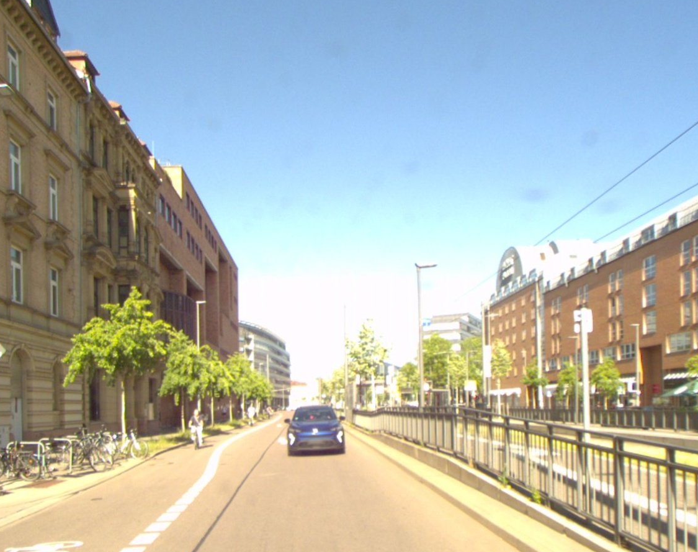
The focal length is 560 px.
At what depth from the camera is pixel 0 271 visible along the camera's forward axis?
60.9ft

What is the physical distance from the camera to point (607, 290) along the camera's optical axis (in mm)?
69332

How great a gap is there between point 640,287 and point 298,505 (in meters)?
62.0

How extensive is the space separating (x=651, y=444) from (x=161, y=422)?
2793cm

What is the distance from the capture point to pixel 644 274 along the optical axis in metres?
62.0

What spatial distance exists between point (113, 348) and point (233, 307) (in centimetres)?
5386

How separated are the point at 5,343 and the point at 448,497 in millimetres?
16289

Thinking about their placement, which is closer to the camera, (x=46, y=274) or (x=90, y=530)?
(x=90, y=530)

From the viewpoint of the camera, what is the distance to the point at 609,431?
2259 cm

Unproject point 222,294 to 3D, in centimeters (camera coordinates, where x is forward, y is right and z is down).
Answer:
(7184, -1637, 241)

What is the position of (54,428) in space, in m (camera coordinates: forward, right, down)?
(21.14, -11.92, 5.96)

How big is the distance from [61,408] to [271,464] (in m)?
11.8

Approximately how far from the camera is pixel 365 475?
12337 mm

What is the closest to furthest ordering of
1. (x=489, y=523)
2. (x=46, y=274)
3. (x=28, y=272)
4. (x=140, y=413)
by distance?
1. (x=489, y=523)
2. (x=28, y=272)
3. (x=46, y=274)
4. (x=140, y=413)

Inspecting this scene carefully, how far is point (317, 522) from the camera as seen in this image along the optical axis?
748cm

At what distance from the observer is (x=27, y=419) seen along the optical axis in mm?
19322

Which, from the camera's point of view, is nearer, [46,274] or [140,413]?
[46,274]

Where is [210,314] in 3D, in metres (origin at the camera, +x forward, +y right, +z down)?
(62.84, -15.84, 4.35)

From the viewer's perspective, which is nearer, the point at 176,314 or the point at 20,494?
the point at 20,494

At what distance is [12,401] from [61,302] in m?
5.96

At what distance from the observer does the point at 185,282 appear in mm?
46587

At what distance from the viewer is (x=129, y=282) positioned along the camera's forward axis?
29555 millimetres

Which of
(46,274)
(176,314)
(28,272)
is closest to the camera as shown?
(28,272)
